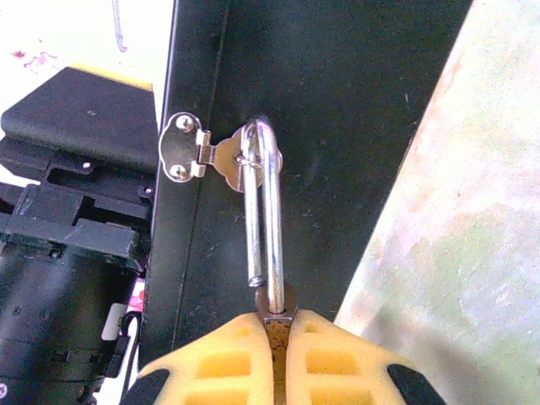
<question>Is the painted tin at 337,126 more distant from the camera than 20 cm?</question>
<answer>no</answer>
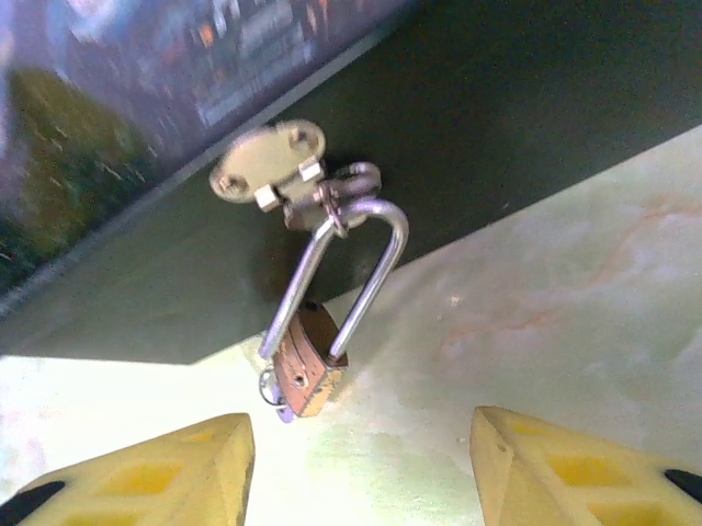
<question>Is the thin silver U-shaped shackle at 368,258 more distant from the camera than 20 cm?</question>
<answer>no</answer>
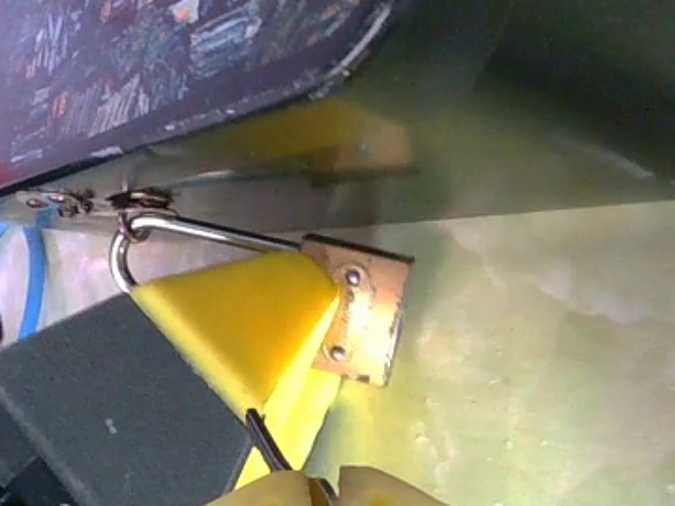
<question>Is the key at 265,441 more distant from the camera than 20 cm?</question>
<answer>no</answer>
